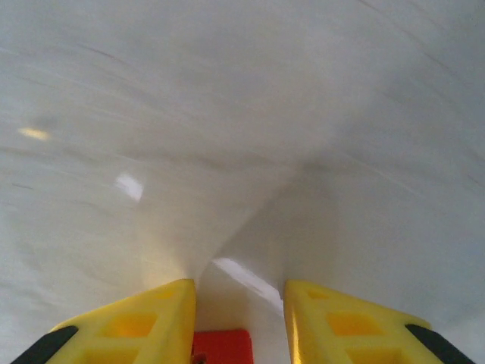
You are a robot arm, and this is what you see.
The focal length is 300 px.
In 3D, how far are the fingertips from the red padlock at (220, 347)?
1.8 cm

